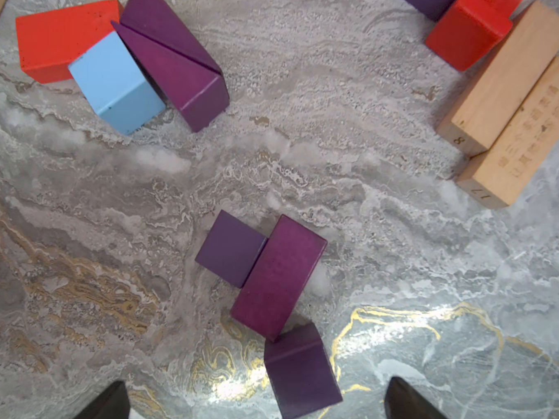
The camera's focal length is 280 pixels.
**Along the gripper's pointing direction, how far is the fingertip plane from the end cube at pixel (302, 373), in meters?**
Roughly 0.03 m ahead of the tips.

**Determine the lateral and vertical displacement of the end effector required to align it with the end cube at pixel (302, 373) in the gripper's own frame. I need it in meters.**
Move the gripper 0.02 m right and 0.03 m down.

